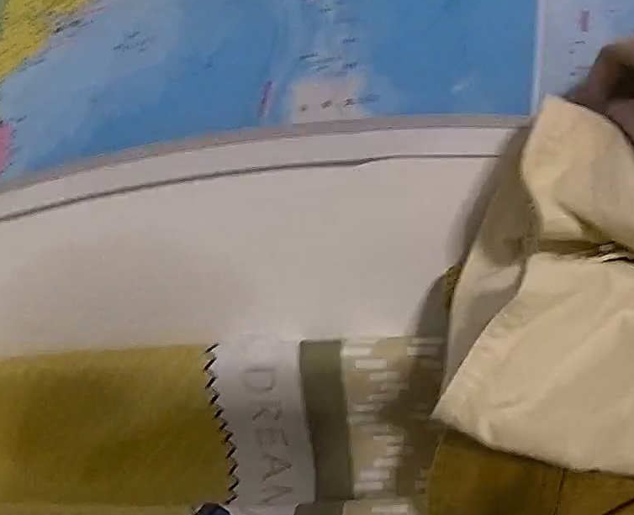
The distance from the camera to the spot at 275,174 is 10 in.
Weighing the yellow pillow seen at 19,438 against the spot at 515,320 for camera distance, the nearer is the spot at 515,320.
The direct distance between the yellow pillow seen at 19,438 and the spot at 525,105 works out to 15 in.
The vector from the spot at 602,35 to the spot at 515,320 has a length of 6 in.
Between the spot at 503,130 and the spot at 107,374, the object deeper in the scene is the spot at 107,374.
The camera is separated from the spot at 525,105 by 9 in.
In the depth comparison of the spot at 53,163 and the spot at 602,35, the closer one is the spot at 602,35.
